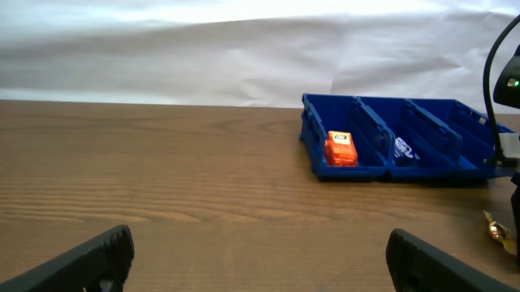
The gold candy near (496, 231) on the left side of the tool?
Options: No | Yes
No
how far till the fingertips are even with the orange candy near (340, 149)
Options: 13.0 centimetres | 28.6 centimetres
28.6 centimetres
Camera distance of the gold candy near (496, 231)?
Options: 31.5 centimetres | 52.8 centimetres
31.5 centimetres
how far is the tray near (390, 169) in front of gripper along the direction its pointing
Options: 12.7 centimetres | 25.9 centimetres
25.9 centimetres
What lateral offset do the fingertips have to make up to be aligned with the tray?
Options: 17.7 centimetres to the left | 17.7 centimetres to the right
17.7 centimetres to the right
The orange candy near (340, 149), left of the hand or right of it?
Options: left | right
right
